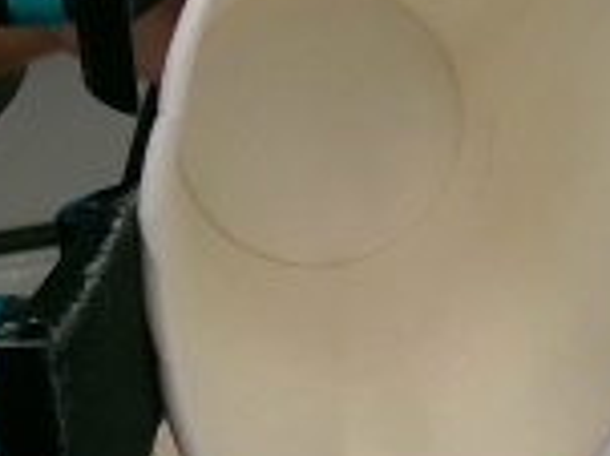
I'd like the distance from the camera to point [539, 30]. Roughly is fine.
11 cm.

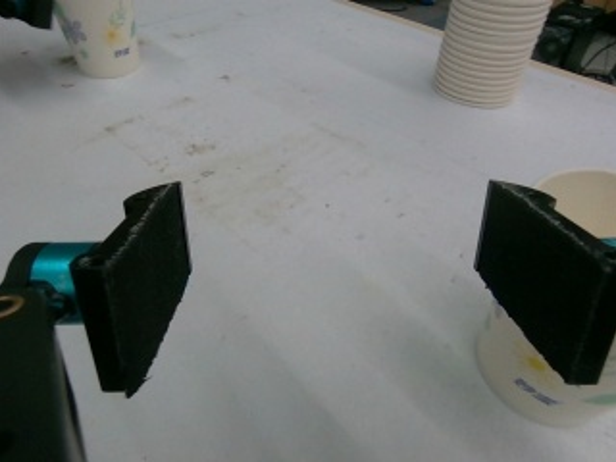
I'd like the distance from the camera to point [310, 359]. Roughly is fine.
18 cm.

